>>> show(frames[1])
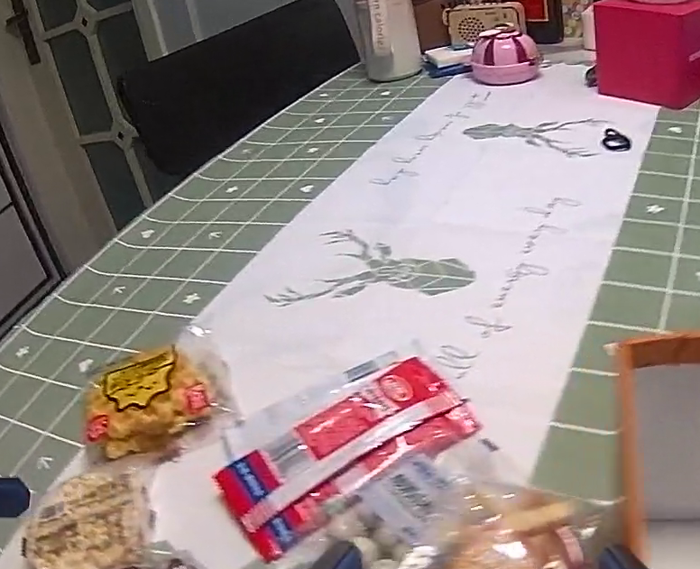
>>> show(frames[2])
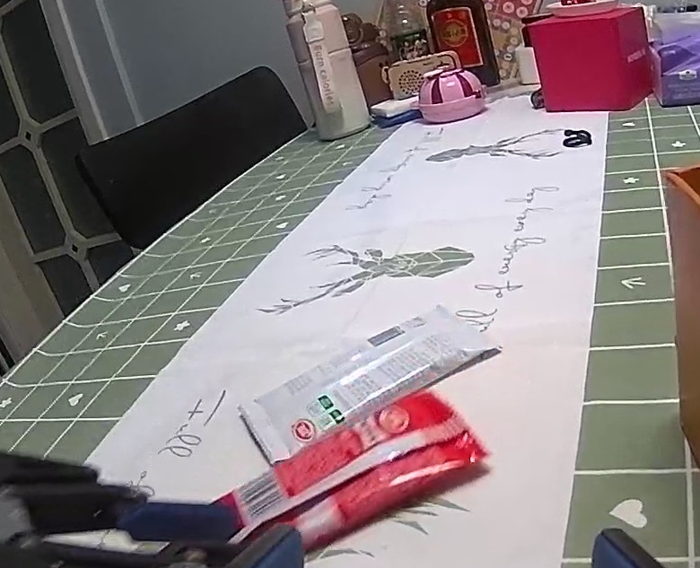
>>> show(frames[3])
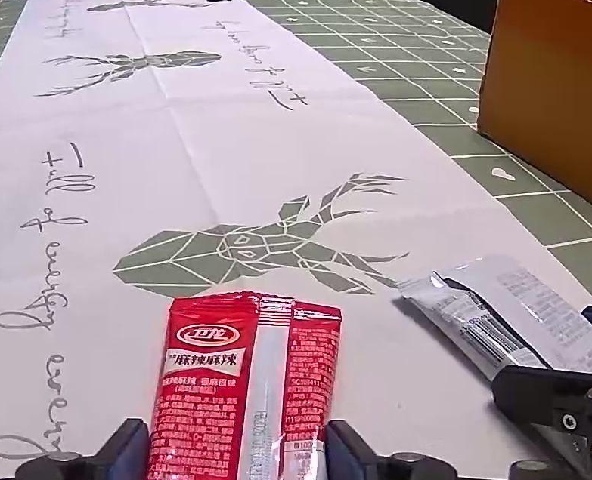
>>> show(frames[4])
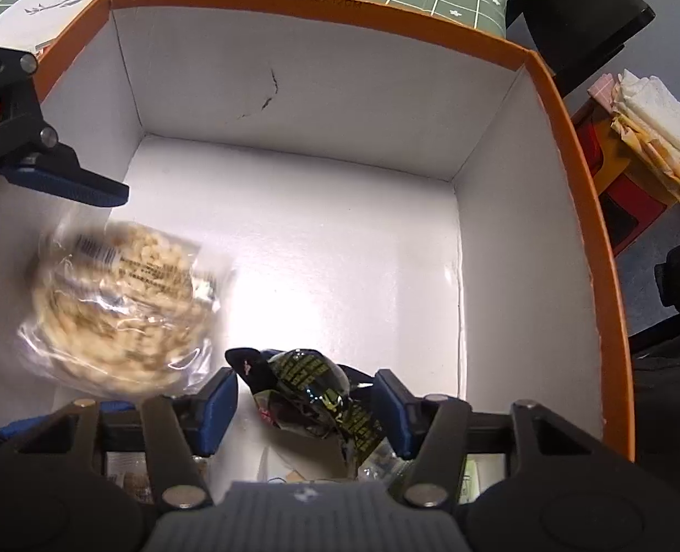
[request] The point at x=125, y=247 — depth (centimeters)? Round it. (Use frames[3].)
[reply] I'd estimate 25 cm.
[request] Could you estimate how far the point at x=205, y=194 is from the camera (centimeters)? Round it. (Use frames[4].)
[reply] 23 cm.
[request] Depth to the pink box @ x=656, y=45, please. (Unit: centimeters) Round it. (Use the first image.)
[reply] 68 cm.
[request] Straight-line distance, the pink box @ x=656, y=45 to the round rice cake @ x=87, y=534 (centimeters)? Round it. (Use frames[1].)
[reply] That's roughly 72 cm.
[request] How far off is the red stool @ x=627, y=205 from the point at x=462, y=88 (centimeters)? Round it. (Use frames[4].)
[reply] Around 80 cm.
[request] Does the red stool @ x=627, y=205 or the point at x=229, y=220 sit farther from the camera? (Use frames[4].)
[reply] The red stool @ x=627, y=205, it's more distant.
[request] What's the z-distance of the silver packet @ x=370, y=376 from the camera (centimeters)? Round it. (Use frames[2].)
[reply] 36 cm, roughly.
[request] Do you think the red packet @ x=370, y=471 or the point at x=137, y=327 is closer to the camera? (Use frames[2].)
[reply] The closer one is the red packet @ x=370, y=471.
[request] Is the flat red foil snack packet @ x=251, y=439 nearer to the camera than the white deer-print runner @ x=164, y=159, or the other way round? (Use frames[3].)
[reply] The flat red foil snack packet, I think.
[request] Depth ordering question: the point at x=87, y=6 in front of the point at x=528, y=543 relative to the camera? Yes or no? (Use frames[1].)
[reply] no
